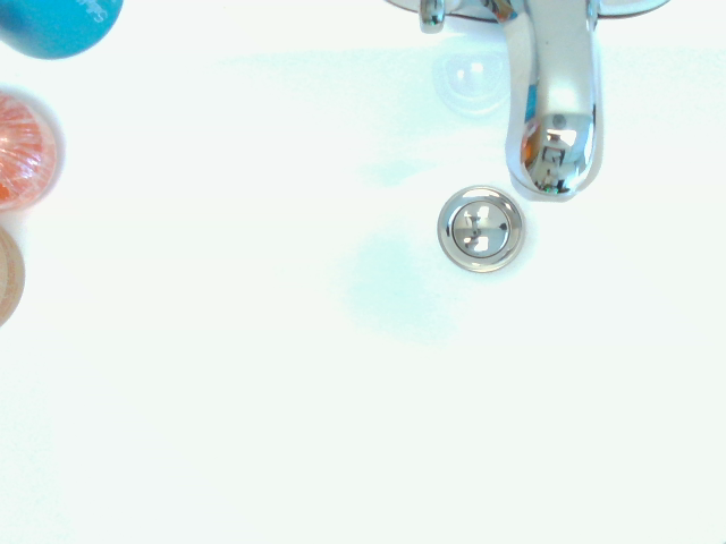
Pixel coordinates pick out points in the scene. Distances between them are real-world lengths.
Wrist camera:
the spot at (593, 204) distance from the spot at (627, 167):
3.6 cm
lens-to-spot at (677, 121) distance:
49.7 cm
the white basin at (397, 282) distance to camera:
50.6 cm
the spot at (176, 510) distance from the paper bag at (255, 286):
No paper bag in this image
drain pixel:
(481, 230)
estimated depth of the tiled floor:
Not found
